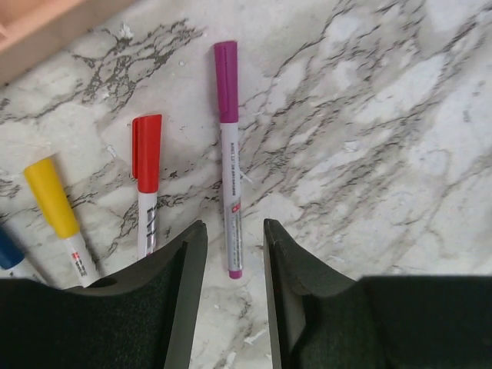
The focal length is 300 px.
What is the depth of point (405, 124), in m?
0.21
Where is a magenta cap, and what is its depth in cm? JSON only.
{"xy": [226, 50], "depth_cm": 15.0}
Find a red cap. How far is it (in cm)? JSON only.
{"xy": [146, 127], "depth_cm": 15.1}
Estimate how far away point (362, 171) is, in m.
0.21
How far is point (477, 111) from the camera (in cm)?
22.3
